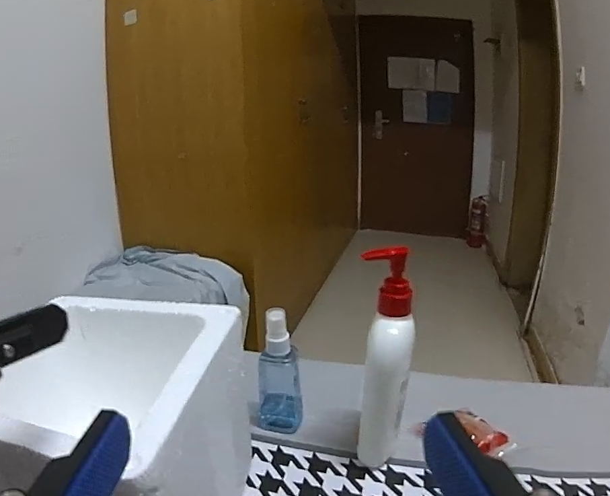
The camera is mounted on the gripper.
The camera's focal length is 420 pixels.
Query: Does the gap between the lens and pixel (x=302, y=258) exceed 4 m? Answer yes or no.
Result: no
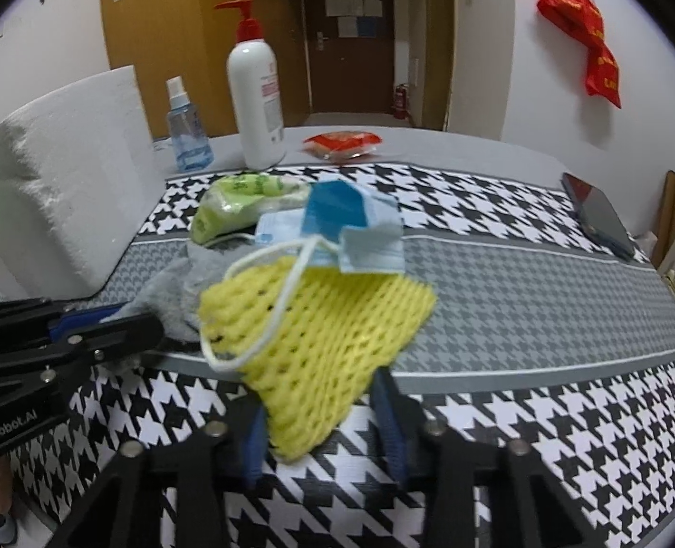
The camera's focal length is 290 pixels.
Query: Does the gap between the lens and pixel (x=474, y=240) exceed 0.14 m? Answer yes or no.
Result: yes
